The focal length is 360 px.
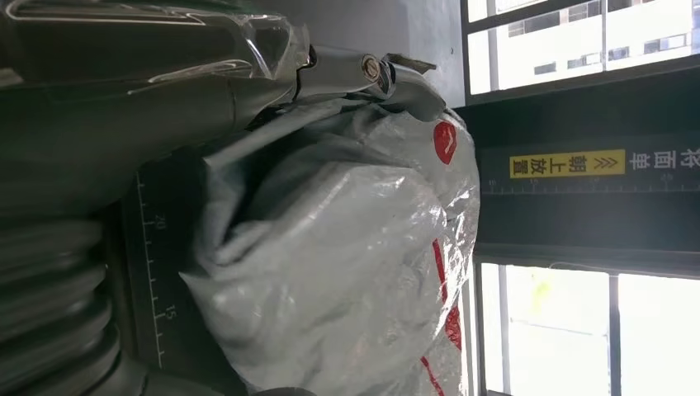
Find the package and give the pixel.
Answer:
[330, 248]

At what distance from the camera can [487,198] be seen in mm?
360
